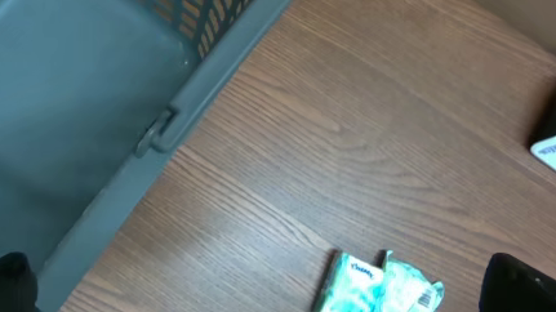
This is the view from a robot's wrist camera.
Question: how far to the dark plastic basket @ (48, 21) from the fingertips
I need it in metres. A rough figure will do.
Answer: ~0.43 metres.

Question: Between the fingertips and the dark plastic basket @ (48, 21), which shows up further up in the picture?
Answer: The dark plastic basket @ (48, 21).

